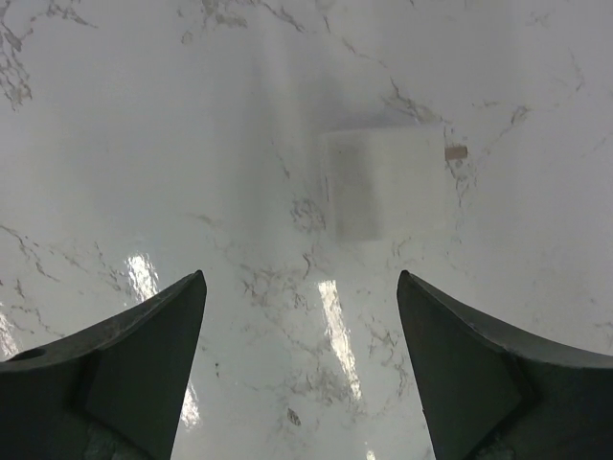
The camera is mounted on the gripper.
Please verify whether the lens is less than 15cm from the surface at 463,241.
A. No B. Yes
A. No
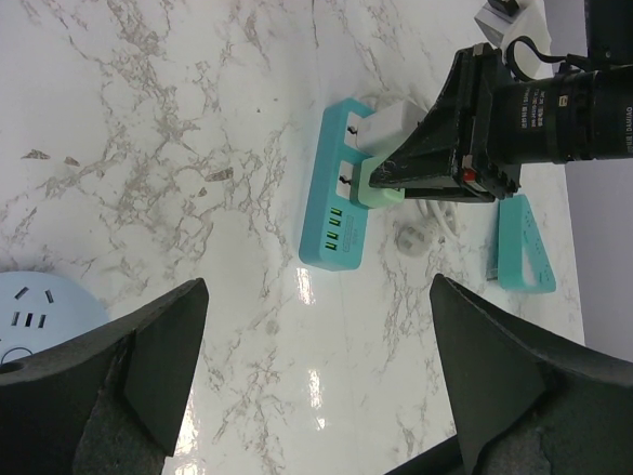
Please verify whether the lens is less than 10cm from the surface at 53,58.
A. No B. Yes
A. No
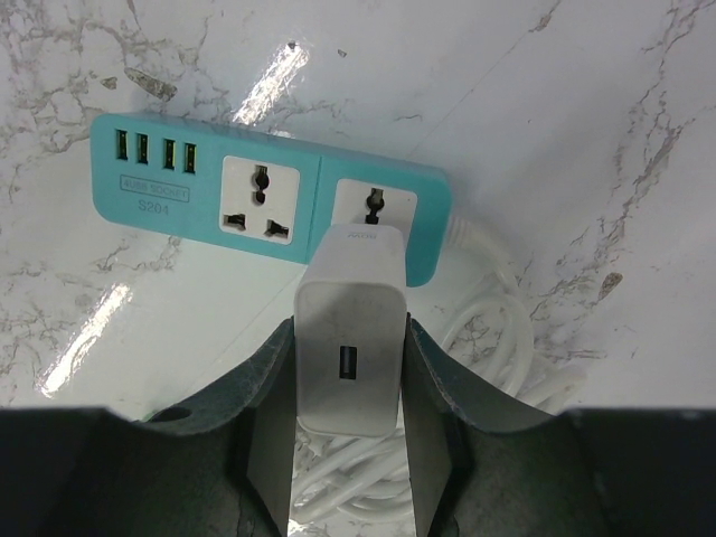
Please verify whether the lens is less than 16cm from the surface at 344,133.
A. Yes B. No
B. No
